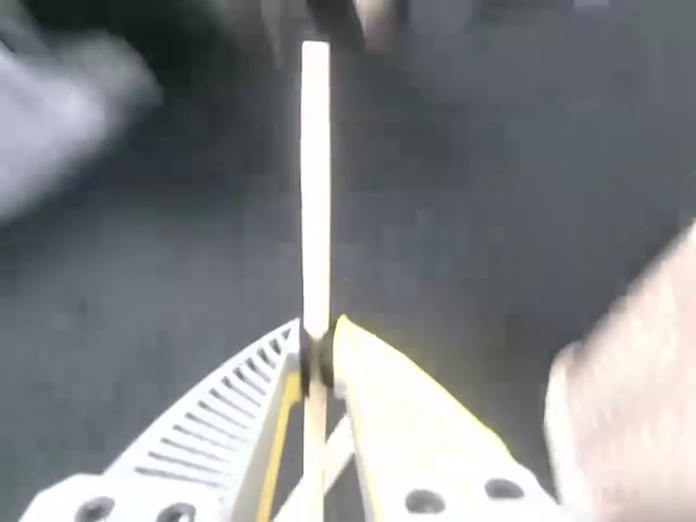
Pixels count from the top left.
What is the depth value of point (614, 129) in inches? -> about 10.5 inches
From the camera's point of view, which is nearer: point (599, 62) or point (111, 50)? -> point (599, 62)
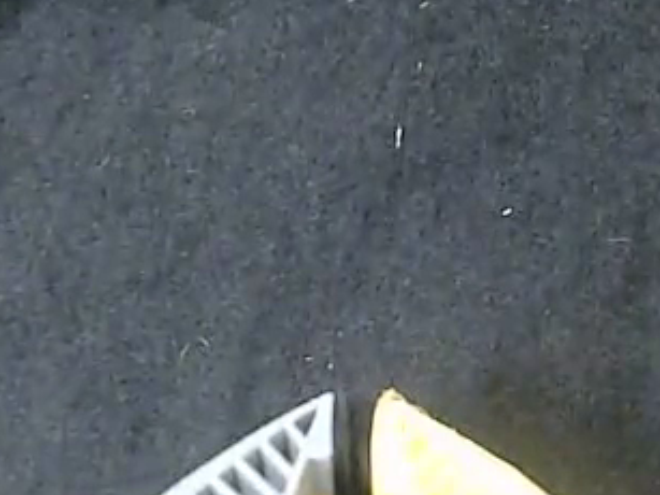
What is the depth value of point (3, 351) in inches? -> about 7.3 inches
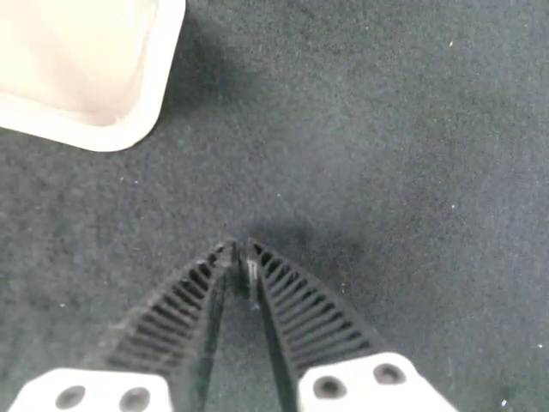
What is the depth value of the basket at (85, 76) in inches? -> about 5.0 inches
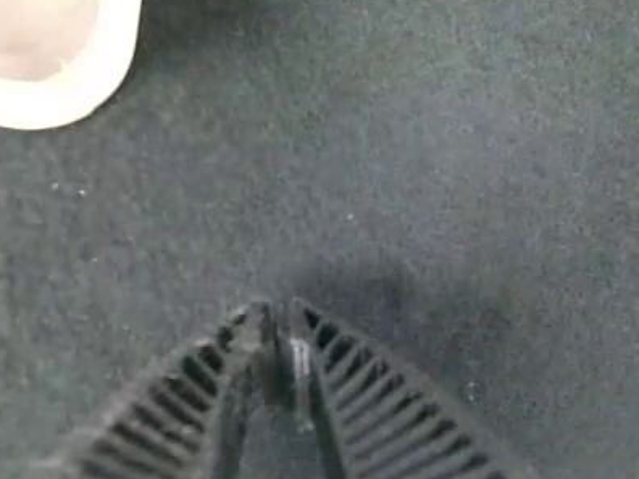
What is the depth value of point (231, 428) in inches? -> about 4.1 inches
